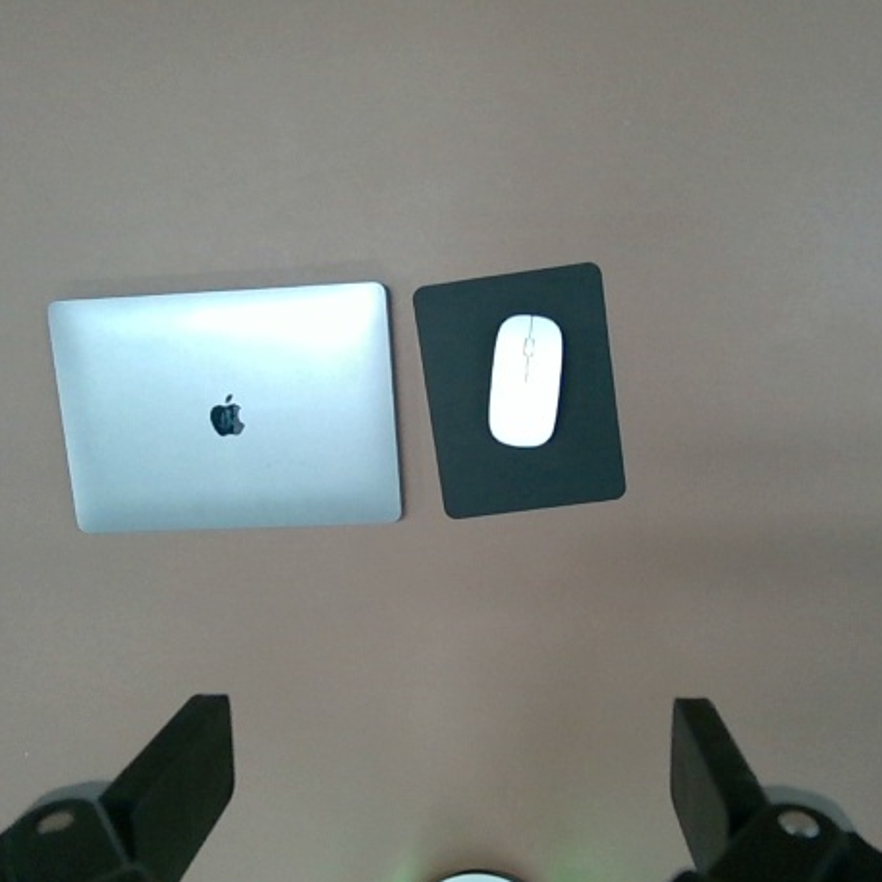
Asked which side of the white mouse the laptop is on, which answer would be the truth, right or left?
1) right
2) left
2) left
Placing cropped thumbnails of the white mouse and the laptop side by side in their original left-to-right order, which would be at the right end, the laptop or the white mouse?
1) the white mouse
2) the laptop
1) the white mouse
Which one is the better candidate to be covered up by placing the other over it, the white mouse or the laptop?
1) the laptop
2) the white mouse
2) the white mouse
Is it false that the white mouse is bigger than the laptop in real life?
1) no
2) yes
2) yes
